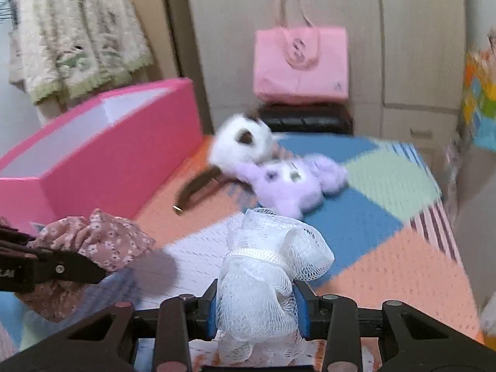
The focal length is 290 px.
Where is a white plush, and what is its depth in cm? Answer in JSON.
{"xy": [227, 151], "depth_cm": 31.6}
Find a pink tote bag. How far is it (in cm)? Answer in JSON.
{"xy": [302, 64], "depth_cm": 84.8}
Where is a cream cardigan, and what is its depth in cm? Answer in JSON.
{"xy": [82, 39], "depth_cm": 77.0}
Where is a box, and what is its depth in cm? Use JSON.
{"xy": [106, 155], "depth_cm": 26.0}
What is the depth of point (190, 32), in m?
1.00
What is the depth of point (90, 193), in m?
0.25
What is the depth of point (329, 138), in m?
0.43
